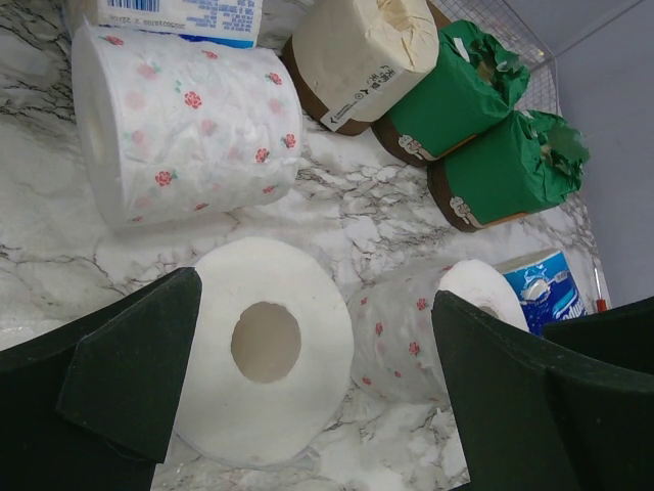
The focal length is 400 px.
Query: which way sideways does the rose-printed roll near (189, 127) need to go in the picture to line up with the gripper?
Result: right
Query: To withdraw sideways from the blue-and-white pack near (228, 23), should the gripper move to the left or to the right?
Result: right
Query: In the image, should the blue-and-white pack near (228, 23) move up or down to reach the rose-printed roll near (189, 127)?
Result: down
